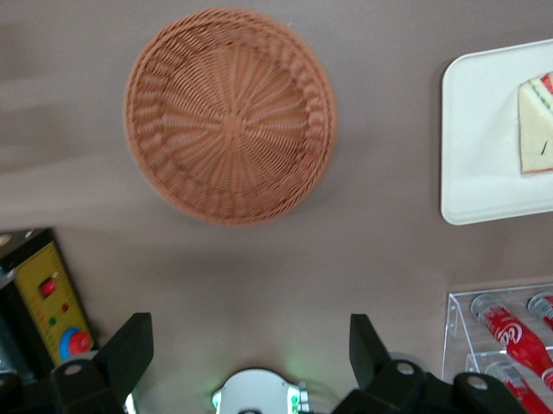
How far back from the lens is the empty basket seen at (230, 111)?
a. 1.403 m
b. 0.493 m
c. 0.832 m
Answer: b. 0.493 m
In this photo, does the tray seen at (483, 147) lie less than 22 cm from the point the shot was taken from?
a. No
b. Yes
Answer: a. No
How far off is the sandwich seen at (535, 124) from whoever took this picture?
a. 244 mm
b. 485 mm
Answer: b. 485 mm
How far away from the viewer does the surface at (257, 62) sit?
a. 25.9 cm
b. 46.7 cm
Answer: b. 46.7 cm
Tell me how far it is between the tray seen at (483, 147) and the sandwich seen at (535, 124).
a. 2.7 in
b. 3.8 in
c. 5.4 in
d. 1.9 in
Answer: a. 2.7 in
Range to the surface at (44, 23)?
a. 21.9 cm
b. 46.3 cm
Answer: b. 46.3 cm
